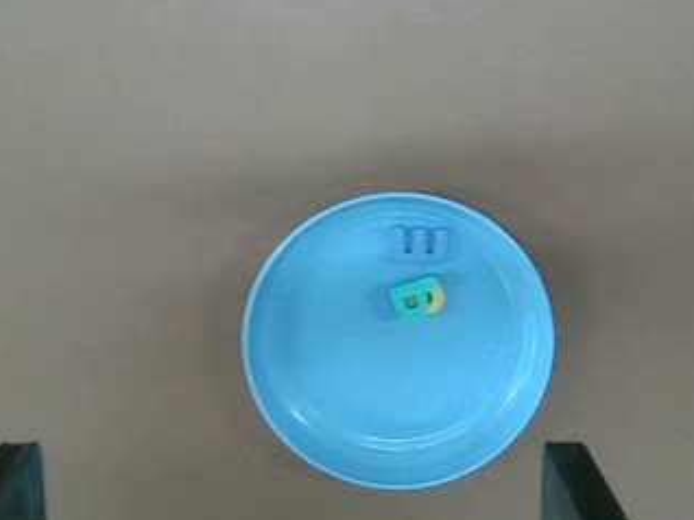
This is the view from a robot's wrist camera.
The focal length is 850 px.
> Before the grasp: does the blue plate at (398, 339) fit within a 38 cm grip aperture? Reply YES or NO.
YES
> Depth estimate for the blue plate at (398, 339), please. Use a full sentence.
The distance between the lens and the blue plate at (398, 339) is 55.8 cm.
